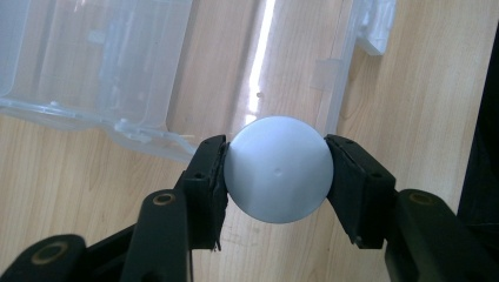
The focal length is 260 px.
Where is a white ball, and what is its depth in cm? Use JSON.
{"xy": [278, 168], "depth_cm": 8.6}
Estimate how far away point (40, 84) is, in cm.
33.7
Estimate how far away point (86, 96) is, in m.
0.325
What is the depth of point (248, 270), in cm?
29.1
